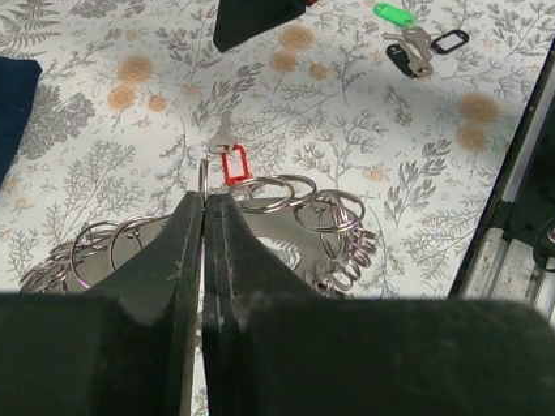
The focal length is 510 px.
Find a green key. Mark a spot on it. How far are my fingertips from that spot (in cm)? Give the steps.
Where the fingertips would meet: pixel (201, 204), depth ≈ 14.9 cm
Green key: pixel (401, 17), depth ≈ 58.0 cm
Forward = object depth - fingertip depth = 58.0 - 14.9 = 43.1 cm
Right of the fingertips ≈ 21.8 cm
Down from the fingertips ≈ -16.1 cm
Total distance = √(forward² + right² + down²) = √(43.1² + 21.8² + (-16.1)²) = 50.9 cm
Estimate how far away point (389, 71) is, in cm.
53.6
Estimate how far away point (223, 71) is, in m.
0.546
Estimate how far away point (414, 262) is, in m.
0.418
